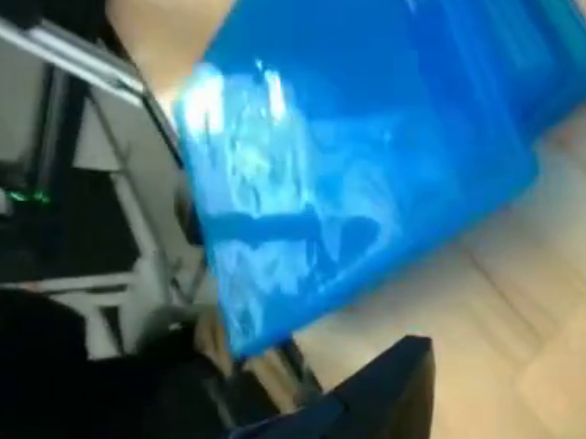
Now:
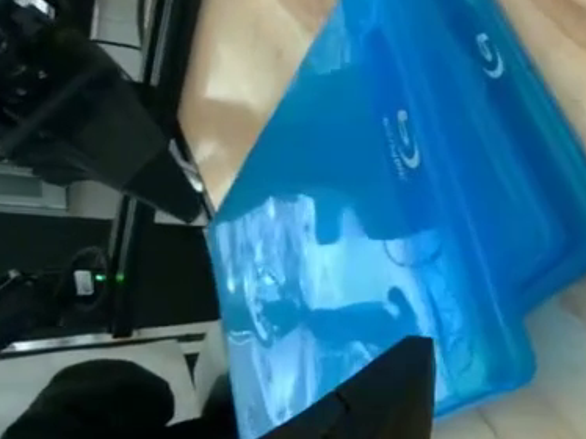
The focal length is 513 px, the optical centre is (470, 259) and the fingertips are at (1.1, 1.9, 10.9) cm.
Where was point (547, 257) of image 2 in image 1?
[540, 87]
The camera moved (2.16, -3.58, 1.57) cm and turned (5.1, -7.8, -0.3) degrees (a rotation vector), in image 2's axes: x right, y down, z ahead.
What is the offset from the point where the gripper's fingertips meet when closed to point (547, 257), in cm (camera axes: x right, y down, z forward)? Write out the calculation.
Match in image 1: (540, 87)
Lens distortion: small
Without the rotation = (540, 87) rotated by (-5.1, 7.8, 0.3) degrees = (611, 133)
Shift in y = 133 - 257 = -124 px
Pixels from centre = 133 - 259 = -126 px
Depth = (focal length × move down - pixels from centre × move ahead) / shift = (513 × (-3.58) - (-126) × 1.57) / (-124) = (-1836.54 - (-197.82)) / (-124) = -1638.72 / (-124) = 13.2 cm
Right of the camera = (x - centre x) × depth / focal length = (547 - 470) × 13.2 / 513 = 2.0 cm
Down from the camera = (y - centre y) × depth / focal length = (257 - 259) × 13.2 / 513 = -0.1 cm
Offset = (right, down, depth) - fingertips = (2.0, -0.1, 13.2) - (1.1, 1.9, 10.9) = (0.9, -2.0, 2.3) cm
Between the fingers? no
